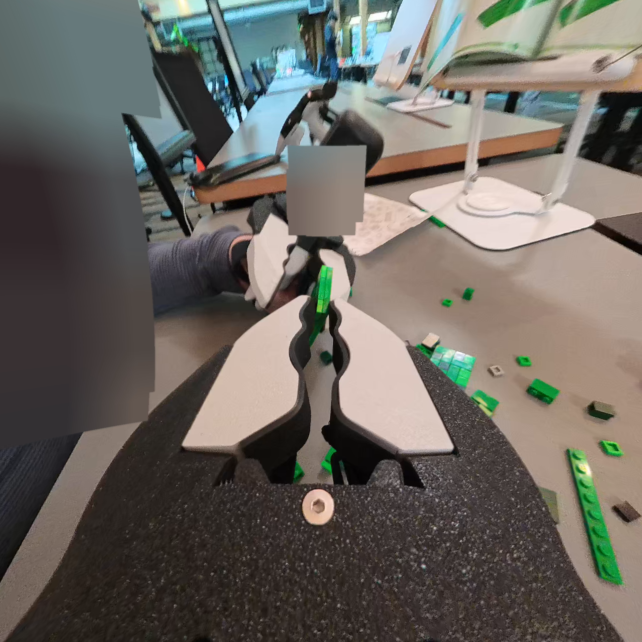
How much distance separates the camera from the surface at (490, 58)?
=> 0.314 meters.
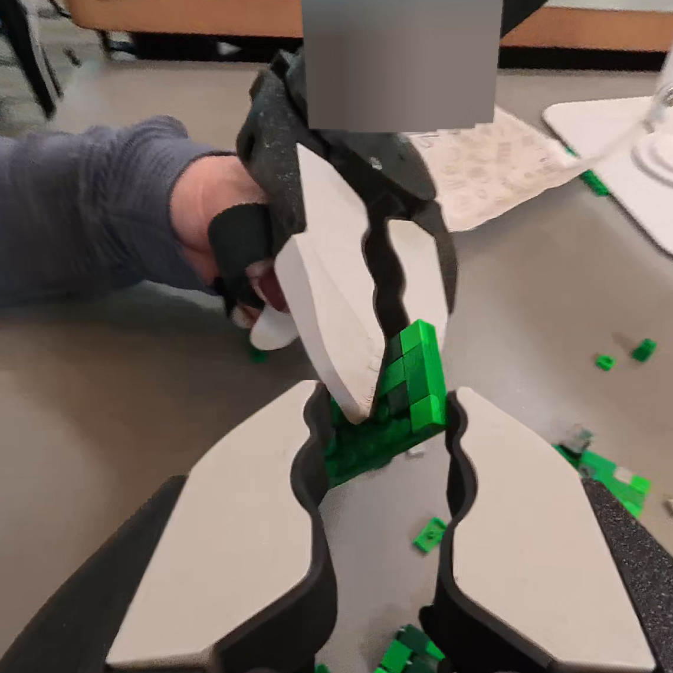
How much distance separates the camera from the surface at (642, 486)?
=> 0.197 meters.
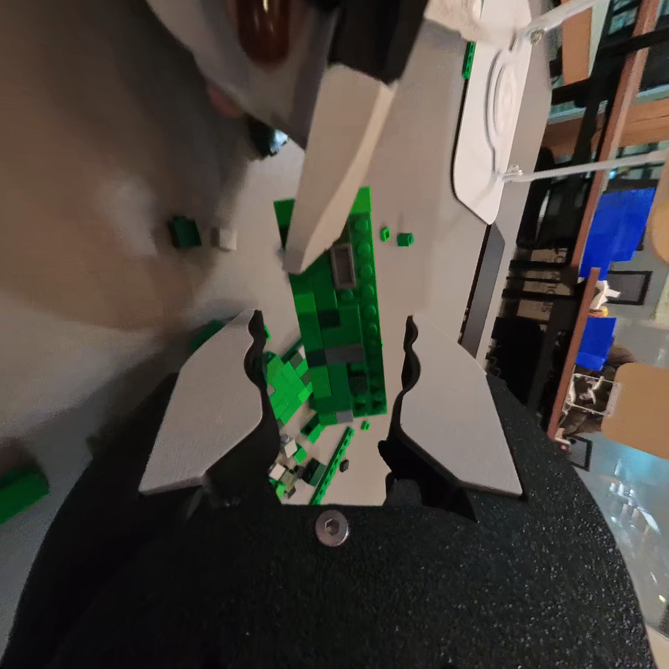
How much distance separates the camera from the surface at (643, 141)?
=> 1.878 meters.
